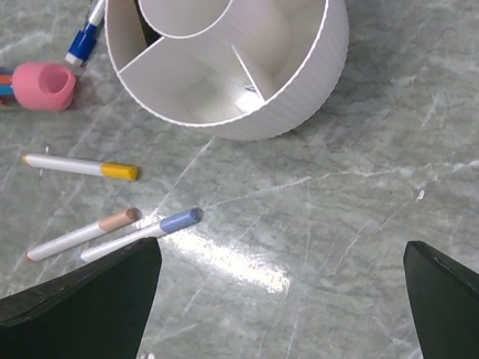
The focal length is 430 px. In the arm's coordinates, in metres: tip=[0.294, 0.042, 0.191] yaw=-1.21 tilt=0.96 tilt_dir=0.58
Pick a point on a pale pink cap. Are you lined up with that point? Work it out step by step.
Pale pink cap: pixel (42, 85)
Where the gripper would land, going straight down: (363, 232)
Error right in the picture ≈ -0.266 m
Error up in the picture ≈ 0.123 m
Picture right, in the arm's axes = (cos(yaw), sin(yaw)) = (cos(-1.21), sin(-1.21)) = (0.353, -0.936)
Picture up, in the arm's axes = (-sin(yaw), cos(yaw)) = (0.936, 0.353)
Move = error right × picture right + error up × picture up = -0.266 × (0.353, -0.936) + 0.123 × (0.936, 0.353) = (0.021, 0.292) m
Target = tip + move = (0.294, 0.042) + (0.021, 0.292) = (0.315, 0.334) m
Length of the move = √(0.021² + 0.292²) = 0.293 m
Lined up (within 0.02 m)? 0.293 ≥ 0.02, so no
